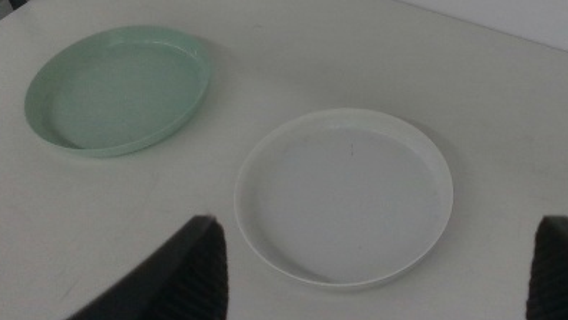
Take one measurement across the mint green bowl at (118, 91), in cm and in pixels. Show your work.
True size ≈ 18.3 cm
Edges: (29, 121), (208, 61)
Size in the image = √((208 − 29)² + (121 − 61)²) = 189 px
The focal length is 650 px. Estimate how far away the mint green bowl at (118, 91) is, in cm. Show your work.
Distance from the camera = focal length × true size / size in the image = 650 × 18.3 / 189 = 62.9 cm
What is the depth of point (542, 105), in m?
0.62
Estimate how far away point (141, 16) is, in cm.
77.6
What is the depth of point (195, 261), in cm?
9.7
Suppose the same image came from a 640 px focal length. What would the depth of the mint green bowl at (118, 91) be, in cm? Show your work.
Distance from the camera = focal length × true size / size in the image = 640 × 18.3 / 189 = 62.0 cm
